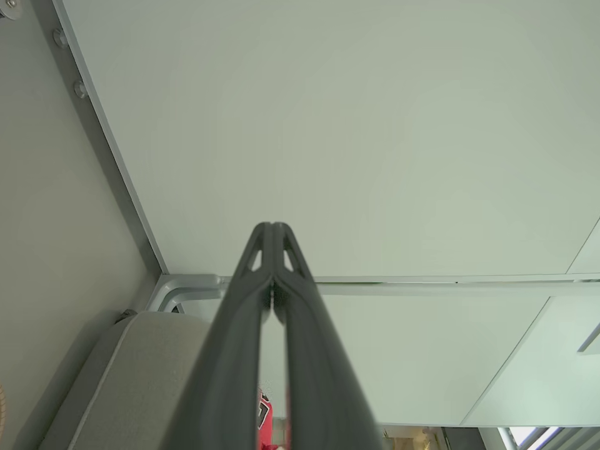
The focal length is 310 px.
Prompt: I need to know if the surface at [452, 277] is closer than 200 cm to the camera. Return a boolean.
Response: true

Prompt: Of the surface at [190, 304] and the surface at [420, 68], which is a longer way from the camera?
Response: the surface at [190, 304]

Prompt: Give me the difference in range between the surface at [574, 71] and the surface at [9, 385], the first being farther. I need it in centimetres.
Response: 10.9 cm

